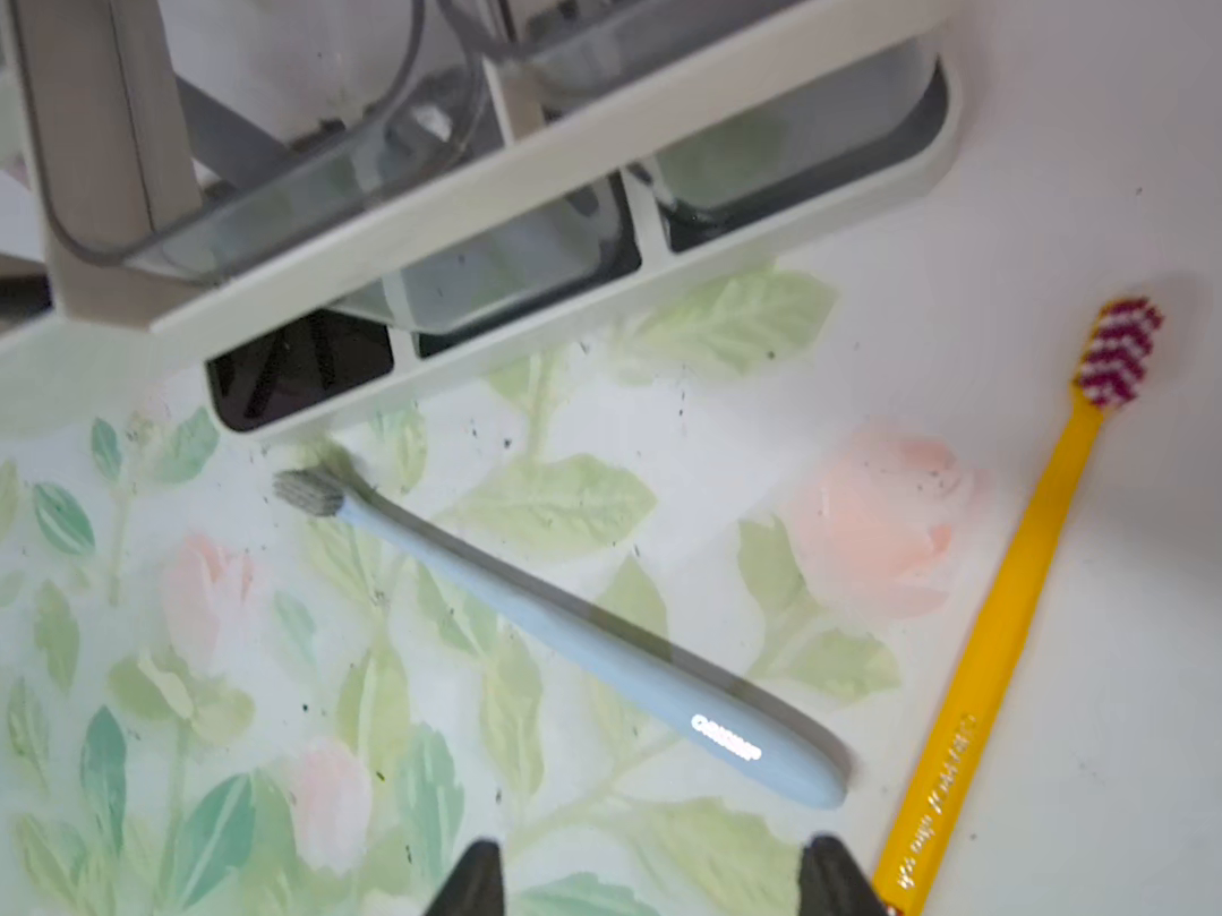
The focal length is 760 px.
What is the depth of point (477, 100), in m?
0.12
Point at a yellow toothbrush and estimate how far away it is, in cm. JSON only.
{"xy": [1112, 365], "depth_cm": 16.7}
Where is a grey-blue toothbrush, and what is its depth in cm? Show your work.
Pixel: (659, 685)
Edge pixels: (297, 471), (844, 795)
Span in the image = sqrt((844 - 297)^2 + (795 - 471)^2) = 636 px
Physical span ≈ 18.8 cm
Distance = focal length * physical span / span in the image = 760 * 18.8 / 636 = 22.5 cm
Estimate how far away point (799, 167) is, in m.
0.18
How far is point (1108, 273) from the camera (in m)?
0.18
